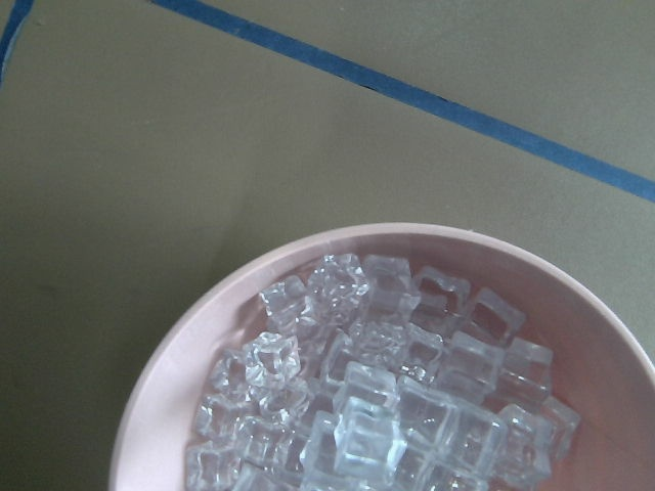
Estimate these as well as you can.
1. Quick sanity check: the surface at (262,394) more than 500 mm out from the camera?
nope
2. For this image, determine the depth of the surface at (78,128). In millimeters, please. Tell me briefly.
In camera coordinates, the surface at (78,128) has a depth of 260 mm.
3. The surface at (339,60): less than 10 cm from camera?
nope
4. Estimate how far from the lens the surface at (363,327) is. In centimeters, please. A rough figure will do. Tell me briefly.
The surface at (363,327) sits 21 cm from the camera.
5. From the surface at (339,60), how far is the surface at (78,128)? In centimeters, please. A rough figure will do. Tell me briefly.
The surface at (339,60) and the surface at (78,128) sit about 15 cm from each other.
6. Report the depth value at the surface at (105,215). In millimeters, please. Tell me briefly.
The camera sees the surface at (105,215) at a depth of 262 mm.
